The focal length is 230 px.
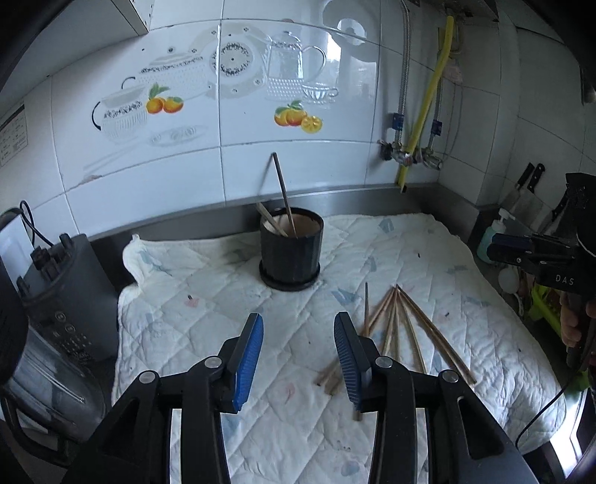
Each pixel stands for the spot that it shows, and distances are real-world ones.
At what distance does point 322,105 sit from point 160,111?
0.296 metres

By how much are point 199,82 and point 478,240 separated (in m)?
0.792

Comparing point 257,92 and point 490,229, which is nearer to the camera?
point 257,92

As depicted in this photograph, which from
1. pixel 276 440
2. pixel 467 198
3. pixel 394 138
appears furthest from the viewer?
pixel 467 198

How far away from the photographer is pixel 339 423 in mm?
219

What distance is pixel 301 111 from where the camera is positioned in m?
0.366

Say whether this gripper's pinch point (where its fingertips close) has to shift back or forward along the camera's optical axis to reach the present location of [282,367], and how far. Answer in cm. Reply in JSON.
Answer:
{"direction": "forward", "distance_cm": 14.9}

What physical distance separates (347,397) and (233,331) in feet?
0.616

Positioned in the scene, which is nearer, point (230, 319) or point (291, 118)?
point (230, 319)

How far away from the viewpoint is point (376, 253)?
488mm

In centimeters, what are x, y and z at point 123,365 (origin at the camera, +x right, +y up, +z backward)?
(-26.2, -15.9, -24.0)

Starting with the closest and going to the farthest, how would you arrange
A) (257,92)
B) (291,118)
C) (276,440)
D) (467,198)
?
(276,440), (257,92), (291,118), (467,198)

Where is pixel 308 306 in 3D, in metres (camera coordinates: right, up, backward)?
(0.017, -0.078, -0.369)

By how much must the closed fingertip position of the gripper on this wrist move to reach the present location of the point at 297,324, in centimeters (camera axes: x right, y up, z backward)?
(-0.2, -6.5, -20.9)

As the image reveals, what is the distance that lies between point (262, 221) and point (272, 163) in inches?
5.10

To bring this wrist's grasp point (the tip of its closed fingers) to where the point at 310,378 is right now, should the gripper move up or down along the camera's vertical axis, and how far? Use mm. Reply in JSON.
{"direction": "down", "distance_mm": 120}

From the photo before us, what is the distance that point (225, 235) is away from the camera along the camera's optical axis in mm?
428

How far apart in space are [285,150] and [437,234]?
0.452 m

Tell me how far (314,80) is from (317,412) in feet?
1.727

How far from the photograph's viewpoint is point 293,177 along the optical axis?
445mm

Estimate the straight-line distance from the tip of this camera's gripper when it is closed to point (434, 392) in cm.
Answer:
8.6

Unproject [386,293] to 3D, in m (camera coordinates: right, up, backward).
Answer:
(0.162, -0.063, -0.396)

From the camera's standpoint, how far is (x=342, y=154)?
17.88 inches

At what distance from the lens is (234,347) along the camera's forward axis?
0.088 metres

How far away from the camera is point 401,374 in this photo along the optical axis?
67mm

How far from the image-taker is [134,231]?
33.8cm

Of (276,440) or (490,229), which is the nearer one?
(276,440)
